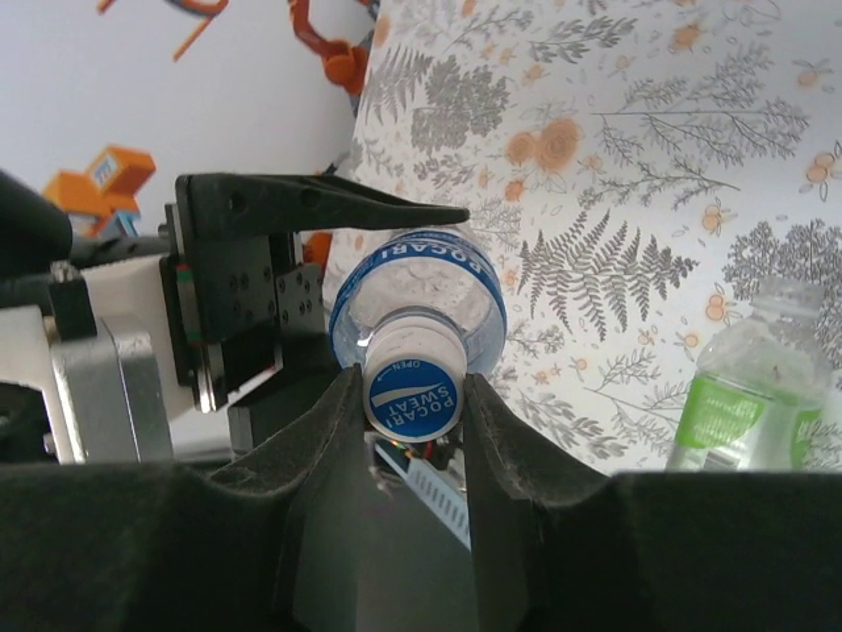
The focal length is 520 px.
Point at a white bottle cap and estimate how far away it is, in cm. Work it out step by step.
Position in the image: (416, 361)
Opposite edges: (363, 379), (463, 379)
Apparent size = 463 - 363 = 100 px
True size ~ 2.7 cm
Distance from the camera = focal length * true size / apparent size = 520 * 2.7 / 100 = 14.0 cm
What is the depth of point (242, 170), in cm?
71.5
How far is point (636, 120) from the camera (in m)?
0.386
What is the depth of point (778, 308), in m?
0.306
